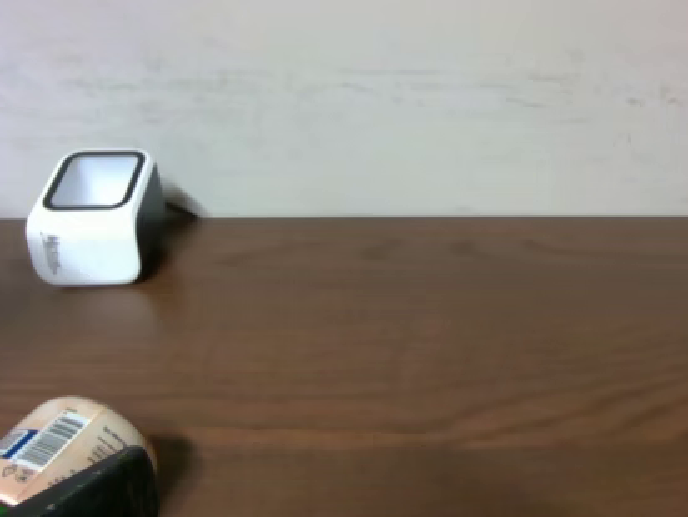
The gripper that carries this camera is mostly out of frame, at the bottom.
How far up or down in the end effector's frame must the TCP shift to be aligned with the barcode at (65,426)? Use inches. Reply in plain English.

It's 3.1 inches down.

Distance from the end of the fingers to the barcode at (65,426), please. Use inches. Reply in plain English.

Approximately 8.3 inches.

